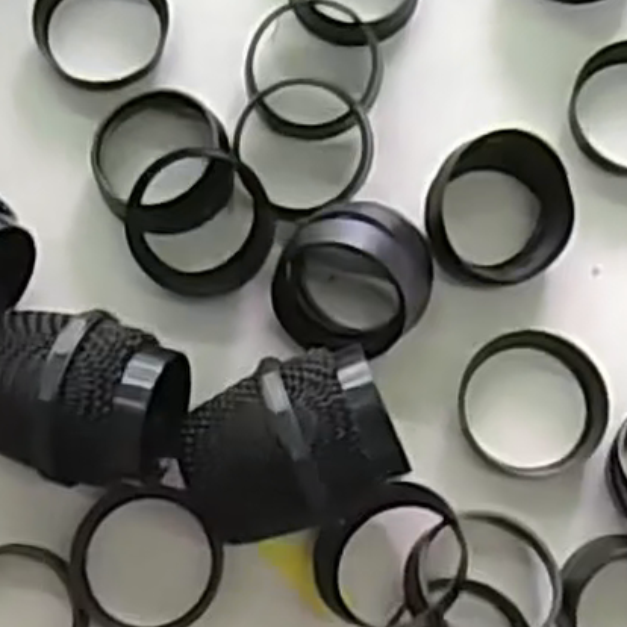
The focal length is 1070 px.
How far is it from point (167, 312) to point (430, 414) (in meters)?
0.088

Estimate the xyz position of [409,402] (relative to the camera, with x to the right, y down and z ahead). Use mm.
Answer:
(29, 28, 333)

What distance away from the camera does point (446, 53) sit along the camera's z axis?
1.192 ft

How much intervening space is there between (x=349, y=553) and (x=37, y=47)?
192mm

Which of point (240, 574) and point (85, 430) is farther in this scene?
point (240, 574)

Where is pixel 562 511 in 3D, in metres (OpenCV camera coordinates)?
(0.075, 0.060, 0.327)

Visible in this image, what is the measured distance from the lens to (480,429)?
0.333m

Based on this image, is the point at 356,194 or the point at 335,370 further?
the point at 356,194

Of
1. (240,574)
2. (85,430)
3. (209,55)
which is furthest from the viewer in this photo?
(209,55)

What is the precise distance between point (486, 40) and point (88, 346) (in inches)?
6.85

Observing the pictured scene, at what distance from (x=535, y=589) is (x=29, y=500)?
15.3 cm

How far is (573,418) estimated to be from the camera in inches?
13.11

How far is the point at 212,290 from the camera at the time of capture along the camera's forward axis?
331mm

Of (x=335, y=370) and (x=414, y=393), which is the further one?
(x=414, y=393)

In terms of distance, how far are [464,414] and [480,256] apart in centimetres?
5.1

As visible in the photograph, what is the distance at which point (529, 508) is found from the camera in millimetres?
326

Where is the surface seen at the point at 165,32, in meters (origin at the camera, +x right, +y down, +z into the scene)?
(-0.049, -0.093, 0.355)

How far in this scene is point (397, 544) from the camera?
0.320 metres

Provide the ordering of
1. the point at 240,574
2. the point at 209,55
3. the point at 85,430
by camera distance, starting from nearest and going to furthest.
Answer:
the point at 85,430
the point at 240,574
the point at 209,55

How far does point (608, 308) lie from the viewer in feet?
1.125

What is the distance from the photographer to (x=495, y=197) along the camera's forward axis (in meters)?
0.351

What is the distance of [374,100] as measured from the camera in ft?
1.166

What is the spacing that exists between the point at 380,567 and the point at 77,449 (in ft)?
0.324
